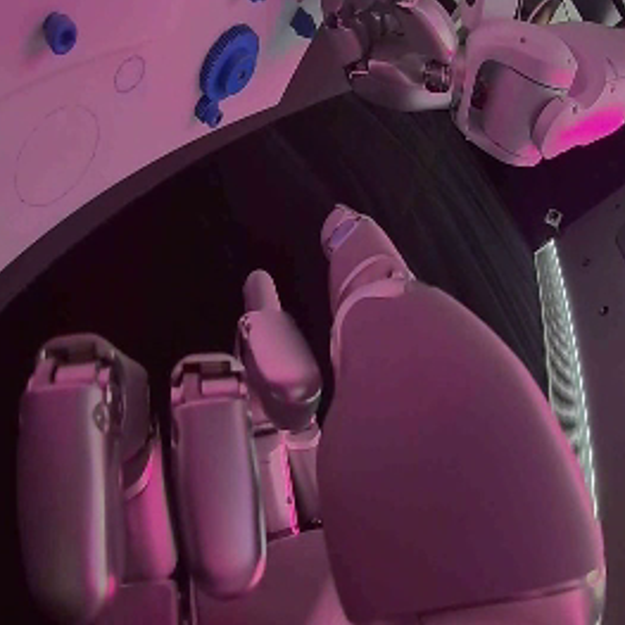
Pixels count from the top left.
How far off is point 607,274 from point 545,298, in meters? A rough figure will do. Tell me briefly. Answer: 0.5 m or so.
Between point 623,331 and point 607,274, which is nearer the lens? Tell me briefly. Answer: point 623,331
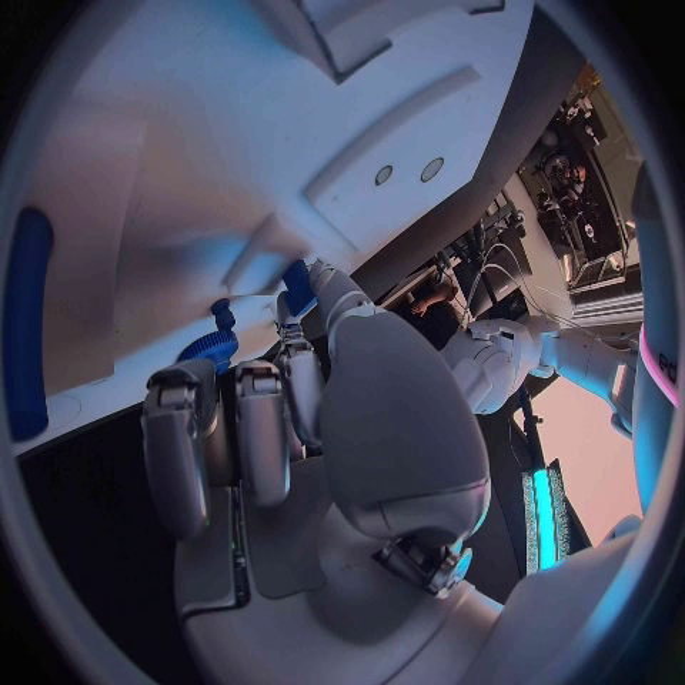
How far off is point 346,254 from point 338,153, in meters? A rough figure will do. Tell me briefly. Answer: 0.1 m or so.
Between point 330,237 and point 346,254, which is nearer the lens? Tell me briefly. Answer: point 330,237
